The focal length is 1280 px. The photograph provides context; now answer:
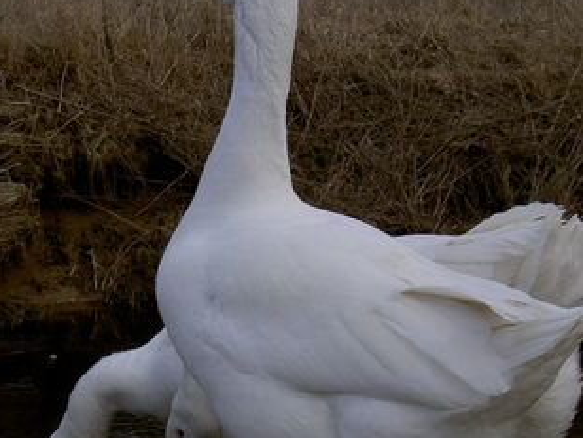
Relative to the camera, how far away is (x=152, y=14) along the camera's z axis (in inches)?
400

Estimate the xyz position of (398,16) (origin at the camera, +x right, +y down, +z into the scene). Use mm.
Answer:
(902, -1709, 10979)

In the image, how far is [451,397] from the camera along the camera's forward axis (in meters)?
3.28

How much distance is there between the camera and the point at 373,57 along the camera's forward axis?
10.2 metres

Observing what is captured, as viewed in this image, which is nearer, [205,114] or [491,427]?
[491,427]

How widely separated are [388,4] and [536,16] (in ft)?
4.27

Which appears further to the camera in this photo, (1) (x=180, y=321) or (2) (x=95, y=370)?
(2) (x=95, y=370)

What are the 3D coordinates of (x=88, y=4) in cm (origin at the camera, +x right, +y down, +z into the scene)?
(-154, -162, 978)

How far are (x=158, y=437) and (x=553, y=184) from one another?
4160mm

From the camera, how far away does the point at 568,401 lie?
4.24 meters

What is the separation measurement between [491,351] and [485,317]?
10cm

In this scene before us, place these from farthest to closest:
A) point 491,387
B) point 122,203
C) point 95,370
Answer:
point 122,203
point 95,370
point 491,387

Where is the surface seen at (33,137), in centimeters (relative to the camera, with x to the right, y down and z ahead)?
(-177, -56, 877)

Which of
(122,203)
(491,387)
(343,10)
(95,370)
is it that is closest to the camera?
(491,387)

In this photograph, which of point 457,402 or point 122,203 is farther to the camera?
point 122,203

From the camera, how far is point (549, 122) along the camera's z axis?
965cm

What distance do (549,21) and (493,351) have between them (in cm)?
789

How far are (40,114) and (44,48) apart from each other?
71cm

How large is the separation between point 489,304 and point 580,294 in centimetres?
103

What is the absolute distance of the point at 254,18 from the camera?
4.20 metres

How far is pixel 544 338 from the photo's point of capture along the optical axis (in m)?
3.29

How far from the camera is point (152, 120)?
30.3 ft

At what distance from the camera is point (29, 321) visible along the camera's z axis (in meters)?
8.16
